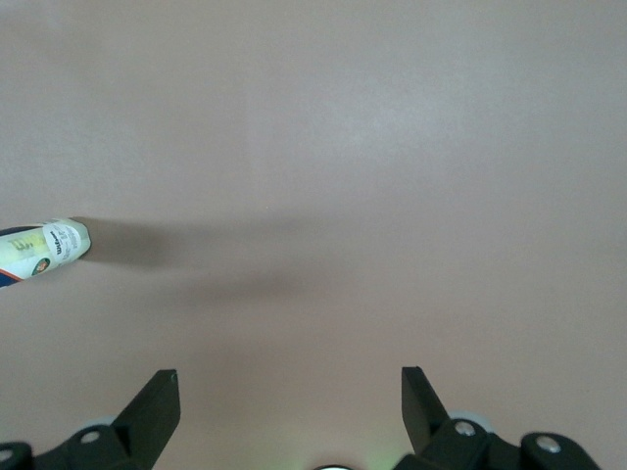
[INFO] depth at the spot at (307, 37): 56.3 cm
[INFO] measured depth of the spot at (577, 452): 9.3 cm
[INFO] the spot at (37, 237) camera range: 51.3 cm
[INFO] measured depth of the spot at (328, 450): 70.4 cm
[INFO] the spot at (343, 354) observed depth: 66.4 cm
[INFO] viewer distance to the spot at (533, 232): 61.2 cm
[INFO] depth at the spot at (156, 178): 61.0 cm
